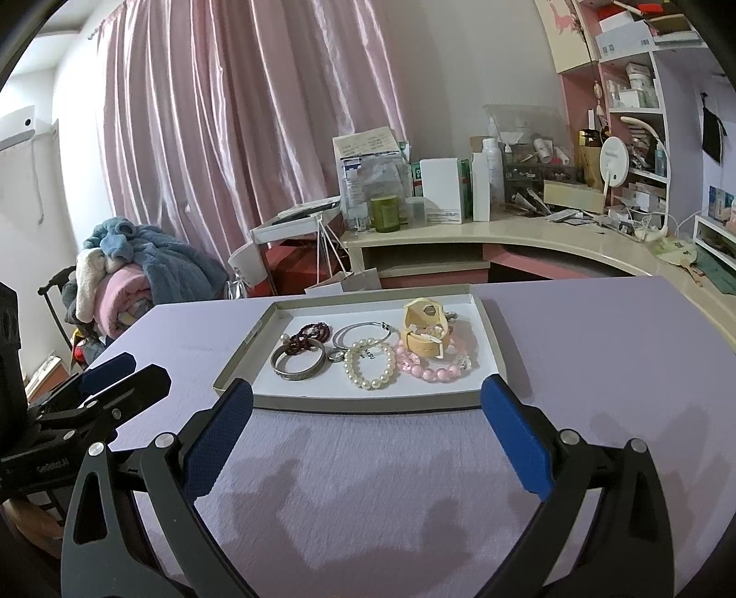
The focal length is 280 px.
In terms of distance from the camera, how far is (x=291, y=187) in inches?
41.36

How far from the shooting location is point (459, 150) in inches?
36.97

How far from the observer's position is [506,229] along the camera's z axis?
2.220ft

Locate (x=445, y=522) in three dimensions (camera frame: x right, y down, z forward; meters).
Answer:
(0.054, 0.153, 0.145)

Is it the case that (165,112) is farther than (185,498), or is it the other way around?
(165,112)

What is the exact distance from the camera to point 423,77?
31.75 inches

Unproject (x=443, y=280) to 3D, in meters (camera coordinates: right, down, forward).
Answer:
(0.211, -0.051, 0.772)

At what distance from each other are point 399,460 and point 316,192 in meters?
1.00

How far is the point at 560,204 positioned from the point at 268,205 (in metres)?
1.07

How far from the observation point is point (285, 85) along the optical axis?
80.4 centimetres

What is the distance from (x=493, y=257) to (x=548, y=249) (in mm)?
157

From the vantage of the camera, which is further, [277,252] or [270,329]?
[277,252]

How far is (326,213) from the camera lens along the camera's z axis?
2.377ft

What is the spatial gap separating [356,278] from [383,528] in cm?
61.9

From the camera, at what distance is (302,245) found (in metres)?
0.94

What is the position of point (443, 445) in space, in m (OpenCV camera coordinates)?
(0.062, 0.119, 0.204)

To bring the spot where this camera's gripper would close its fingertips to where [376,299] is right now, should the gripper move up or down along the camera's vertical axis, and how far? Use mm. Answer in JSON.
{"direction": "up", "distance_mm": 36}

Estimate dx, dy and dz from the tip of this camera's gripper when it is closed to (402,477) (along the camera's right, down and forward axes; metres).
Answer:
(0.025, 0.100, 0.056)

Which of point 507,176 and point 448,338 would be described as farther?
point 507,176

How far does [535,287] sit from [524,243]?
0.29m

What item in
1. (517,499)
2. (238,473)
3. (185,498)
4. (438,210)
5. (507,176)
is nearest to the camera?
(185,498)

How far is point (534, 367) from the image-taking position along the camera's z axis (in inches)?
9.93

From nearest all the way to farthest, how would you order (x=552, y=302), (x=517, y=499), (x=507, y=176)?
(x=517, y=499), (x=552, y=302), (x=507, y=176)

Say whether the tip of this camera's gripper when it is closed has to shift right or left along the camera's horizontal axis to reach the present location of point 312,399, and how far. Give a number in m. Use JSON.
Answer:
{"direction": "left", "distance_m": 0.051}

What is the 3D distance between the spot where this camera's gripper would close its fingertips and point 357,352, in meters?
0.20

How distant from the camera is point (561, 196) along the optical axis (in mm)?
702

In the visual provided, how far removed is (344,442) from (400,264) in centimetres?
61.0
